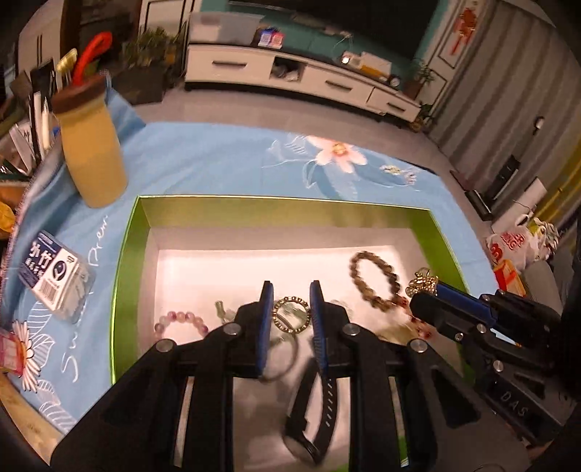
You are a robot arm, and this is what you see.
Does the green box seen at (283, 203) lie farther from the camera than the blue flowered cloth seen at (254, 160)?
No.
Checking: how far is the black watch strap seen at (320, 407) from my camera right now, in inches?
~5.4in.
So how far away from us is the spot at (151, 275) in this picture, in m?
~0.153m.
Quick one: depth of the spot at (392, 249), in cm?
~25.7cm.
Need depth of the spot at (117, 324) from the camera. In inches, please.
~3.3in.
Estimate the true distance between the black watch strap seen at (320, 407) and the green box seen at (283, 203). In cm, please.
~16.6cm.
